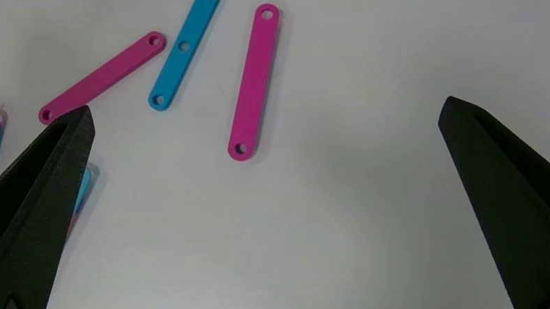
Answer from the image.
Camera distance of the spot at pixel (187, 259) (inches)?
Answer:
13.8 in
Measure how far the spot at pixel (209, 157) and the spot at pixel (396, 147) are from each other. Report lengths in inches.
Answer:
5.8 in
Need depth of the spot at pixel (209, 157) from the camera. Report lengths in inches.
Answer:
14.3 in
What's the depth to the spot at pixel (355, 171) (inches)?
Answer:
14.0 in
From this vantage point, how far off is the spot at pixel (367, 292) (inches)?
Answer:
13.4 in
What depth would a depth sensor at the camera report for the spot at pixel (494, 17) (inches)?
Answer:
14.6 in
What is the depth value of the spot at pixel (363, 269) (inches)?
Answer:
13.5 in
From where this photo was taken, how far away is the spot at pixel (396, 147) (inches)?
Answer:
14.1 in
